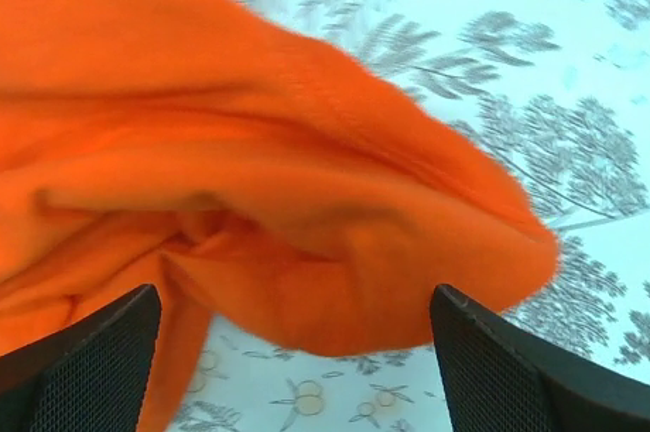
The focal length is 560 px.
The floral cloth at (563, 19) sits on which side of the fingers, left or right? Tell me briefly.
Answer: Pretty sure it's right.
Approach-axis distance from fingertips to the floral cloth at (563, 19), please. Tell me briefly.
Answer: Looks like 3.7 inches.
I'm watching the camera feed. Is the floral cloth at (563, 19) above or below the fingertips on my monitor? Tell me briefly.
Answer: In the photo, the floral cloth at (563, 19) is above the fingertips.
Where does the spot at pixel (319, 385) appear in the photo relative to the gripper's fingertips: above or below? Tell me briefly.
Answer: The spot at pixel (319, 385) appears below the gripper's fingertips in the photo.
